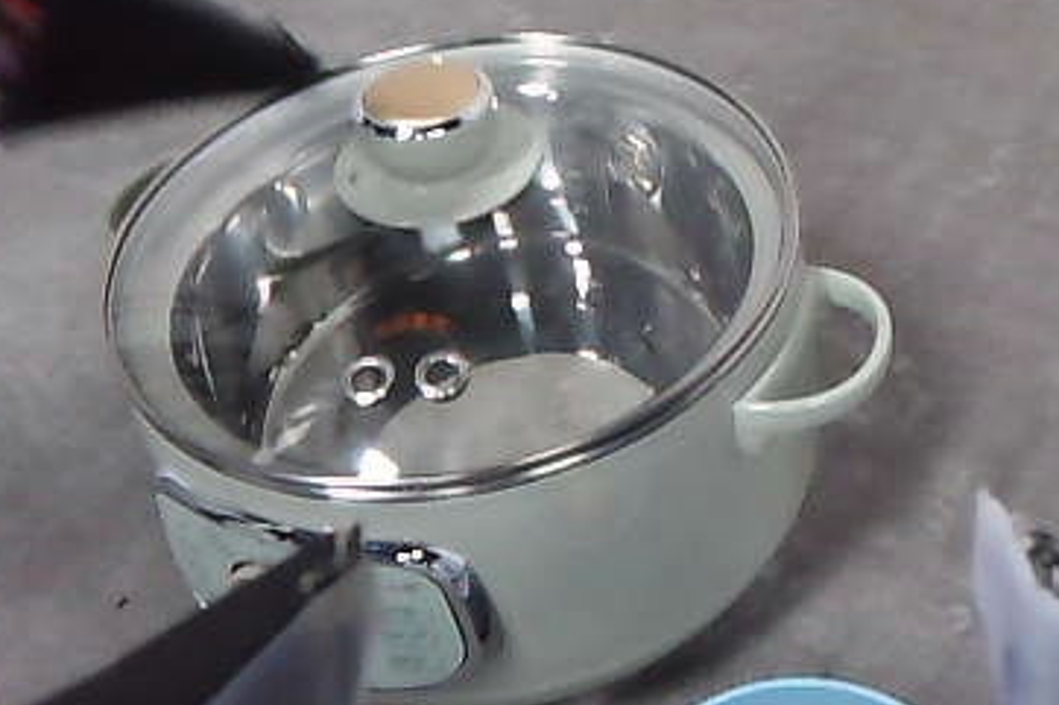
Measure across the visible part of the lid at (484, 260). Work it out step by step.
Physical size ≈ 23.2 cm
Opposite edges: (112, 335), (795, 198)
Apparent size = √((795 - 112)² + (335 - 198)²) = 697 px
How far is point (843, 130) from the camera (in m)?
0.712
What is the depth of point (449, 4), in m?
0.845
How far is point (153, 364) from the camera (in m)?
0.431
